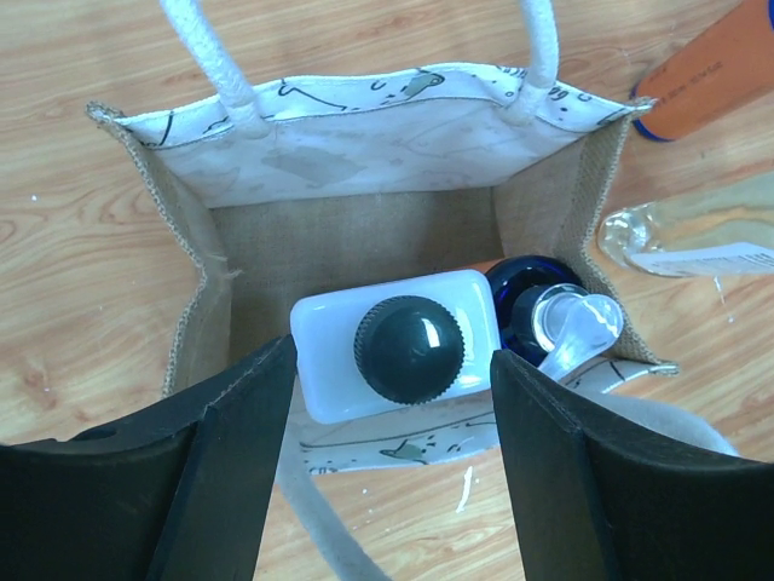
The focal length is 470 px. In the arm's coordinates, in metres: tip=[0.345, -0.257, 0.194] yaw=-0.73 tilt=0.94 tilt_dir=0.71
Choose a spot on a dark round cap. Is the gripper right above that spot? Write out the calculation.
Dark round cap: pixel (409, 344)
Where the gripper would land: (392, 353)
Gap right in the picture ≈ 0.006 m
Gap up in the picture ≈ 0.003 m
Picture right, in the arm's axes = (cos(yaw), sin(yaw)) = (cos(-0.73), sin(-0.73)) = (0.745, -0.667)
Picture up, in the arm's axes = (-sin(yaw), cos(yaw)) = (0.667, 0.745)
Move = gap right · picture right + gap up · picture up = 0.006 · (0.745, -0.667) + 0.003 · (0.667, 0.745) = (0.006, -0.002) m
Target = tip + move = (0.345, -0.257) + (0.006, -0.002) = (0.351, -0.259) m
Distance to move = √(0.006² + (-0.002)²) = 0.006 m
Lined up (within 0.02 m)? 0.006 < 0.02, so yes
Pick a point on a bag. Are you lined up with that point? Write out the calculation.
Bag: pixel (302, 187)
Where the gripper would land: (392, 353)
Gap right in the picture ≈ -0.035 m
Gap up in the picture ≈ 0.091 m
Picture right, in the arm's axes = (cos(yaw), sin(yaw)) = (cos(-0.73), sin(-0.73)) = (0.745, -0.667)
Picture up, in the arm's axes = (-sin(yaw), cos(yaw)) = (0.667, 0.745)
Move = gap right · picture right + gap up · picture up = -0.035 · (0.745, -0.667) + 0.091 · (0.667, 0.745) = (0.035, 0.091) m
Target = tip + move = (0.345, -0.257) + (0.035, 0.091) = (0.380, -0.166) m
Distance to move = √(0.035² + 0.091²) = 0.097 m
Lined up (within 0.02 m)? 0.097 ≥ 0.02, so no
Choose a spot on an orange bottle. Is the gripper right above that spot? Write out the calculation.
Orange bottle: pixel (721, 72)
Where the gripper would land: (392, 353)
Gap right in the picture ≈ 0.215 m
Gap up in the picture ≈ 0.167 m
Picture right, in the arm's axes = (cos(yaw), sin(yaw)) = (cos(-0.73), sin(-0.73)) = (0.745, -0.667)
Picture up, in the arm's axes = (-sin(yaw), cos(yaw)) = (0.667, 0.745)
Move = gap right · picture right + gap up · picture up = 0.215 · (0.745, -0.667) + 0.167 · (0.667, 0.745) = (0.272, -0.019) m
Target = tip + move = (0.345, -0.257) + (0.272, -0.019) = (0.617, -0.276) m
Distance to move = √(0.272² + (-0.019)²) = 0.273 m
Lined up (within 0.02 m)? 0.273 ≥ 0.02, so no
